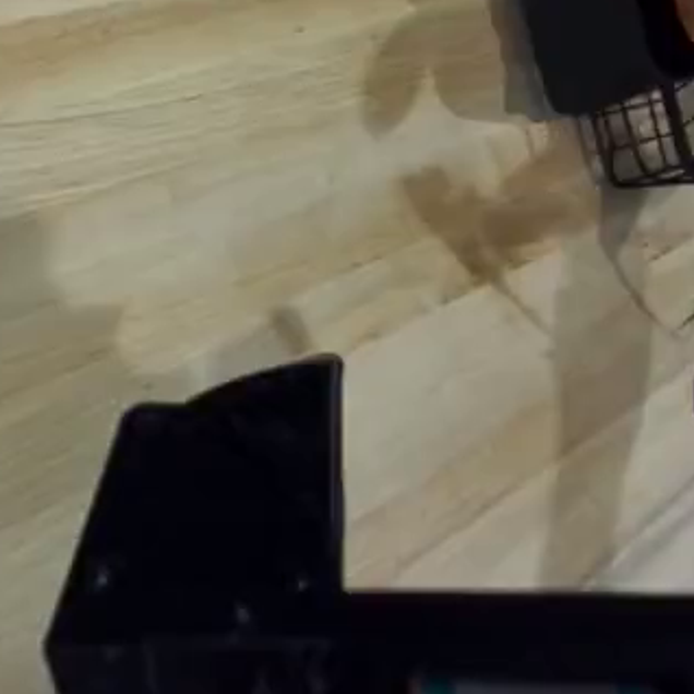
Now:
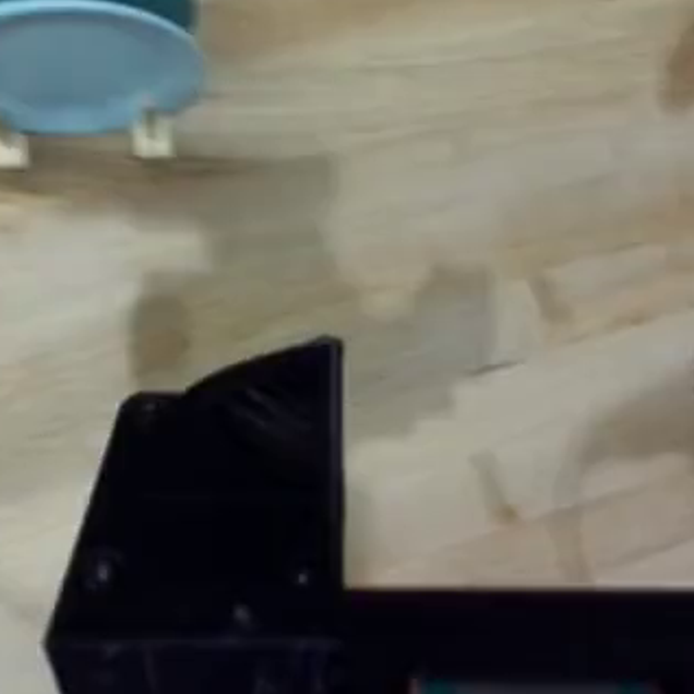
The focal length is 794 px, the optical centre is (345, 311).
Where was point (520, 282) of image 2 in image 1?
[260, 318]
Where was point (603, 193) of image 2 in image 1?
[325, 218]
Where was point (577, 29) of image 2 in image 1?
[274, 61]
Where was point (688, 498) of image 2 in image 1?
[449, 494]
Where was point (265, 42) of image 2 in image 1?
out of view
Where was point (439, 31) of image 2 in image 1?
[135, 73]
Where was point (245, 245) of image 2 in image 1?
out of view
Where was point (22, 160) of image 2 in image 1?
out of view
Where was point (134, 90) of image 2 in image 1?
out of view
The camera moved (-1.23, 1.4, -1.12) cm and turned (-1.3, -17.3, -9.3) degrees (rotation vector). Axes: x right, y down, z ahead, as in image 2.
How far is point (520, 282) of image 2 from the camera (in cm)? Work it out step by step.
Same point in image 1: (260, 318)
Lens distortion: small
Without the rotation = (260, 318) rotated by (1.3, 17.3, 9.3) degrees = (502, 306)
Shift in y = 306 − 282 = 24 px
Pixels from centre = 306 − 311 = -5 px
Depth = (focal length × move down − pixels from centre × move ahead) ÷ shift = (794 × 1.4 − (-5) × (-1.12)) ÷ 24 = (1111.6 − 5.6) ÷ 24 = 1106 ÷ 24 = 46.1 cm
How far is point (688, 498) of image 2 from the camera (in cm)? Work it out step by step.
Same point in image 1: (449, 494)
Lens distortion: small
Without the rotation = (449, 494) rotated by (1.3, 17.3, 9.3) degrees = (675, 526)
Shift in y = 526 − 498 = 28 px
Pixels from centre = 526 − 311 = 215 px
Depth = (focal length × move down − pixels from centre × move ahead) ÷ shift = (794 × 1.4 − 215 × (-1.12)) ÷ 28 = (1111.6 − (-240.8)) ÷ 28 = 1352.4 ÷ 28 = 48.3 cm
